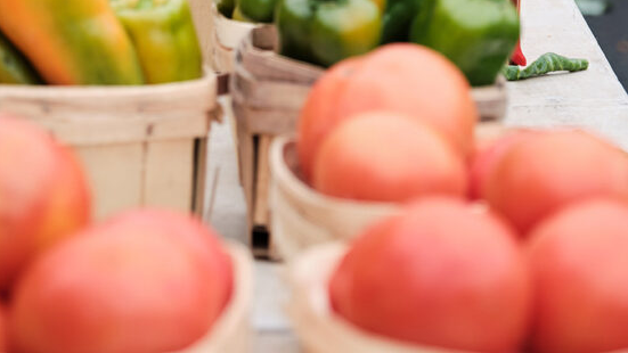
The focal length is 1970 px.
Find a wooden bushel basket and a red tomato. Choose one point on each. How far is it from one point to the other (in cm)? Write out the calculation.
Wooden bushel basket: pixel (102, 131), depth ~ 101.9 cm
Red tomato: pixel (120, 293), depth ~ 82.3 cm
Gap in the image plane ~ 5.3 cm
Depth gap = 101.9 - 82.3 = 19.6 cm
Straight-line distance = sqrt(gap in the image plane**2 + depth gap**2) = sqrt(5.3**2 + 19.6**2) = 20.3 cm
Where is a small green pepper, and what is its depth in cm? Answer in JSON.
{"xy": [471, 18], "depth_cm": 104.4}
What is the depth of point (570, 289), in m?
0.839
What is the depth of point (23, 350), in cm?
83.6
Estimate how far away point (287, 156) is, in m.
1.007
